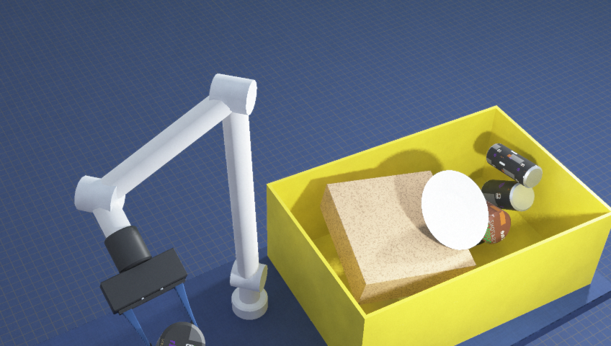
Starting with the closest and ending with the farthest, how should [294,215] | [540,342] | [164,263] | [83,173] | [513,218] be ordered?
[164,263], [294,215], [513,218], [540,342], [83,173]

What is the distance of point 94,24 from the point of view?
4012 millimetres

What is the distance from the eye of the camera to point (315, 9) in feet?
13.63

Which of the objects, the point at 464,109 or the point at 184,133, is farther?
the point at 464,109

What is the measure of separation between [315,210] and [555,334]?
3.888 feet

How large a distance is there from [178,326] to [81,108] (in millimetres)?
2366

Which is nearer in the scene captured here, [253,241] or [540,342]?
[253,241]

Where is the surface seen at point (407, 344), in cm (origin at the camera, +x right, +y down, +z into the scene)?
(19.9, 33.5, 170.5)

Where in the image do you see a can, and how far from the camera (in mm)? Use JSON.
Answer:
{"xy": [514, 165], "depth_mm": 1908}

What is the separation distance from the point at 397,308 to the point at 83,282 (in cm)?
155.7

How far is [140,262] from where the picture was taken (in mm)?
1401

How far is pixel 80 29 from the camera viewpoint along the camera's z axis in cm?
397.9

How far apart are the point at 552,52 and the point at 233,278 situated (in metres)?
2.59

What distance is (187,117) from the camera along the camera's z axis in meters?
1.42

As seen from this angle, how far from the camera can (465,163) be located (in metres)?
2.12

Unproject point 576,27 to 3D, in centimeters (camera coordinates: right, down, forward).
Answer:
(126.4, -68.1, 408.3)

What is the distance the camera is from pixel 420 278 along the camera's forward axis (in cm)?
174.5

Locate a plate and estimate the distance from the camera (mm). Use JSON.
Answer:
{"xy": [455, 210], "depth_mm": 1823}

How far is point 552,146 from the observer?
11.262 ft
